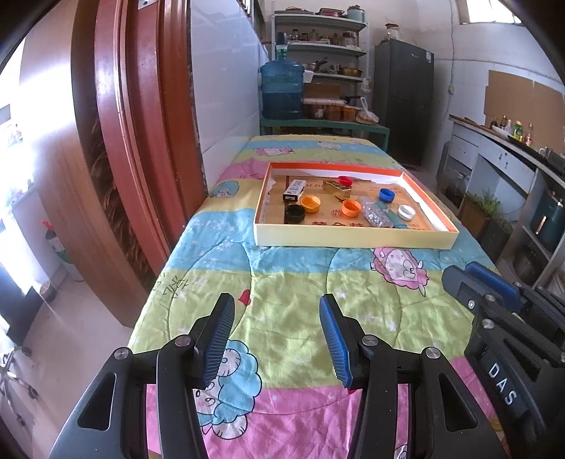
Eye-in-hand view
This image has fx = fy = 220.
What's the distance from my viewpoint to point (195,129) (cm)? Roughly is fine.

It's about 32 centimeters away.

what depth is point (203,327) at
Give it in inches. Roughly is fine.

Looks like 3 inches.

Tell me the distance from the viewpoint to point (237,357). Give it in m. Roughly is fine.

Approximately 0.16 meters.

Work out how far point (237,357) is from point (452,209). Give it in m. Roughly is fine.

Estimated: 1.75 meters.

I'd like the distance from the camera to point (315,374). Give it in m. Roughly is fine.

About 0.15 meters.

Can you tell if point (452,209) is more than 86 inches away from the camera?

no

